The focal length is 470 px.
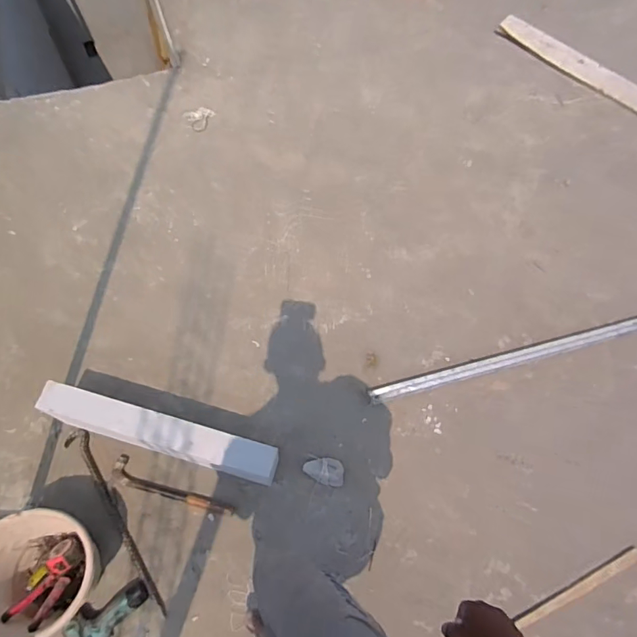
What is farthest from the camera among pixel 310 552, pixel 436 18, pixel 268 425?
pixel 436 18

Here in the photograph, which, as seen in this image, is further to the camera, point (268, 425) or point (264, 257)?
point (264, 257)

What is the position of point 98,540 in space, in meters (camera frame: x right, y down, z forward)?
(-0.579, 0.587, 1.180)

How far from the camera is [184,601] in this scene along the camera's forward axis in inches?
44.76

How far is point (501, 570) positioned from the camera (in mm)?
1233

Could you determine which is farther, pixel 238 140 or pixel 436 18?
pixel 436 18

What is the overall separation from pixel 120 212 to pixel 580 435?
1.639 meters

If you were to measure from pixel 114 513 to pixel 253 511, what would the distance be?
372 millimetres

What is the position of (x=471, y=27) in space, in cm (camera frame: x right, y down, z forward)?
(67.5, -129.3, 221.2)

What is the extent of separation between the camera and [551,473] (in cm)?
135.1

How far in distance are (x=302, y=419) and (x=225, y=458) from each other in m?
0.305

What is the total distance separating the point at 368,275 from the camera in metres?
1.594

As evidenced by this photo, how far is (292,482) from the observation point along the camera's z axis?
1.265 metres

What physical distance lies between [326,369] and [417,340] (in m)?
0.304

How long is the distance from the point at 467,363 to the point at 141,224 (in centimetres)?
117.3

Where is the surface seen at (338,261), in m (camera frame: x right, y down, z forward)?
(0.067, -0.191, 1.613)

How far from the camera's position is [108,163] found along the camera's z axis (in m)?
1.708

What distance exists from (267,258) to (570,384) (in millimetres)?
1034

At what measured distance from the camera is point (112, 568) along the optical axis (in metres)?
1.156

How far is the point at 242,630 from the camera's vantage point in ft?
3.678

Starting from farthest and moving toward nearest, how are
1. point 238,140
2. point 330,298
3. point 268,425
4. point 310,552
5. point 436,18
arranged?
point 436,18, point 238,140, point 330,298, point 268,425, point 310,552

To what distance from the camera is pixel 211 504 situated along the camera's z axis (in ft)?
4.031

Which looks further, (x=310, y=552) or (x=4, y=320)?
(x=4, y=320)
